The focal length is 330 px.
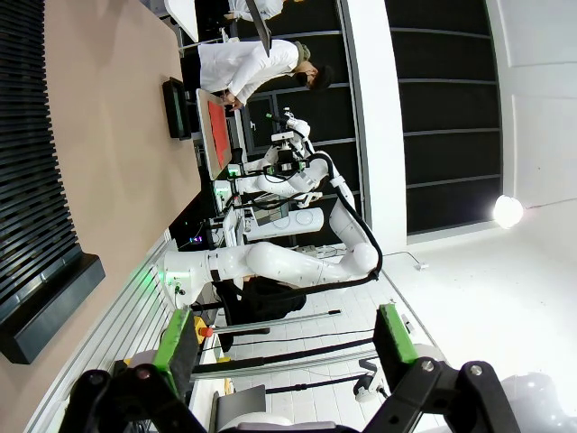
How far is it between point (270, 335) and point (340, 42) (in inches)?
174.35

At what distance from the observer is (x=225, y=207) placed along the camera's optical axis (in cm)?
230.7

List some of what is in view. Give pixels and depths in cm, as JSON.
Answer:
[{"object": "ribbed black rack", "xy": [37, 179], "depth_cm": 27.3}, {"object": "tabletop", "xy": [117, 145], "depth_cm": 53.0}]

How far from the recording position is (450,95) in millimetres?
4885

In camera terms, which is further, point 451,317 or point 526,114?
point 526,114

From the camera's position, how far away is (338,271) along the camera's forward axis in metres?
1.019

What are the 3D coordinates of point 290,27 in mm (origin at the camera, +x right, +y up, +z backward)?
(41, 3009, -4467)

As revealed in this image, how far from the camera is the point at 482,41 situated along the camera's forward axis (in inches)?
179.08

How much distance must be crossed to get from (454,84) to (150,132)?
5.659m

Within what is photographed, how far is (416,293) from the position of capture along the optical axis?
14.015 feet

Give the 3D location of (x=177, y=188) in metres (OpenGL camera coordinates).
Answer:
(-0.309, 0.090, -0.872)

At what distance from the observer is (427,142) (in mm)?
5146

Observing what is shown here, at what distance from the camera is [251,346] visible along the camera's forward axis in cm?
381.5

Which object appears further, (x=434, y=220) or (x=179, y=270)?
(x=434, y=220)

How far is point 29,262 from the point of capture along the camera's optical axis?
244 mm

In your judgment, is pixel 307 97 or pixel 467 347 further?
pixel 307 97

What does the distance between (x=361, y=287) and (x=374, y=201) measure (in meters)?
1.417

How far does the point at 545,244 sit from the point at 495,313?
2.261 m
